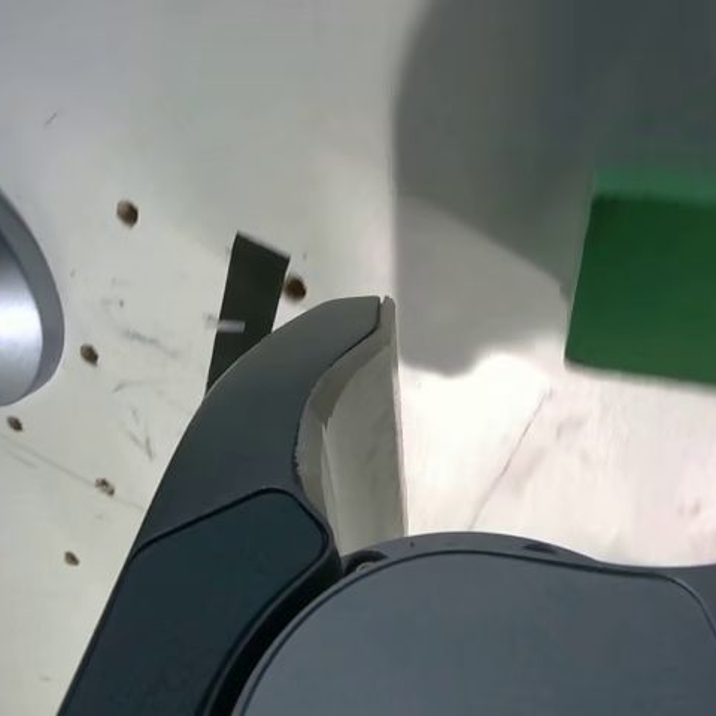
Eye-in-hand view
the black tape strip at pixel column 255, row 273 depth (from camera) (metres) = 0.196
